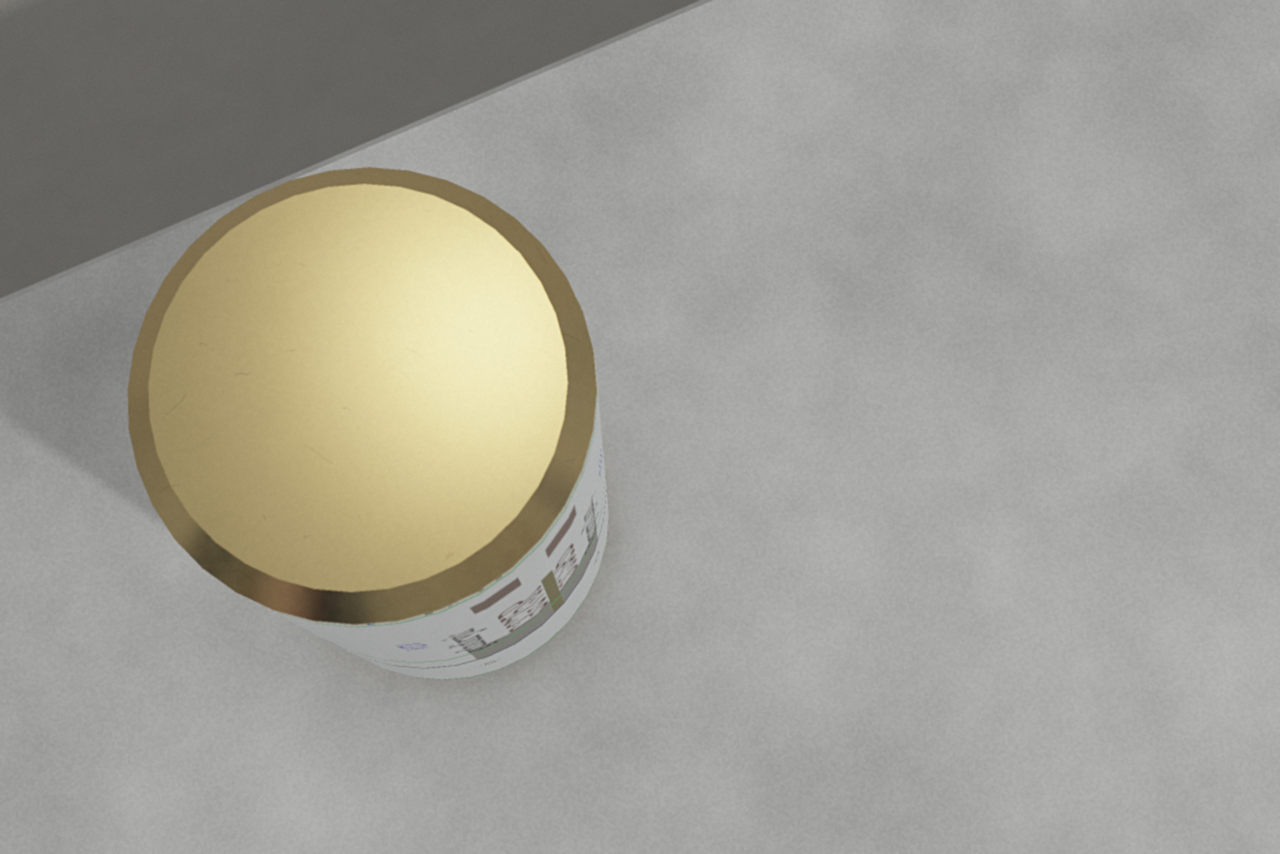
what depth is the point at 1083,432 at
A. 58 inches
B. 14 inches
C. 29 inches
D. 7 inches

B

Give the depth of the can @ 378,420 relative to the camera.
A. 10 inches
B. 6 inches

A

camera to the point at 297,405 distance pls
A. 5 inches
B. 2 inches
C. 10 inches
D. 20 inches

C

